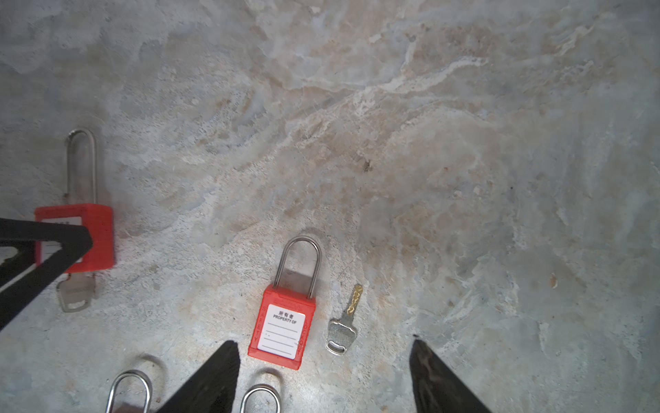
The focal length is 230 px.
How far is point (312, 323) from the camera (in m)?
0.186
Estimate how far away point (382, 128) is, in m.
0.192
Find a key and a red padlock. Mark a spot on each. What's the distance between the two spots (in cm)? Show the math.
Key: pixel (342, 333), depth ≈ 18.5 cm
Red padlock: pixel (287, 308), depth ≈ 16.6 cm
Difference in the image plane ≈ 4.8 cm
Depth difference = 18.5 − 16.6 = 1.9 cm
Straight-line distance = √(difference in the image plane² + depth difference²) = √(4.8² + 1.9²) = 5.2 cm
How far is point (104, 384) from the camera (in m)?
0.180
